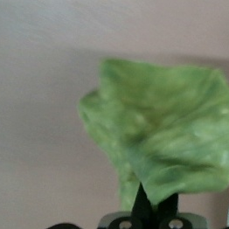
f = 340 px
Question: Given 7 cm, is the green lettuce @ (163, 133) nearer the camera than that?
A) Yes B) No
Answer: B

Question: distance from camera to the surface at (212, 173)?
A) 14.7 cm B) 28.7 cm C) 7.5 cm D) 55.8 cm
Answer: A

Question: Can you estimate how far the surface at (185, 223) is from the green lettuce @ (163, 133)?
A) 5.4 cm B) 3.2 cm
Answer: A

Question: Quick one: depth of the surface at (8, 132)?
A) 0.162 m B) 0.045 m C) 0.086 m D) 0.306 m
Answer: D

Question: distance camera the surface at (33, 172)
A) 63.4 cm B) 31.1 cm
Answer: B

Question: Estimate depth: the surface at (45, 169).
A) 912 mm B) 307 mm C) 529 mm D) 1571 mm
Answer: B

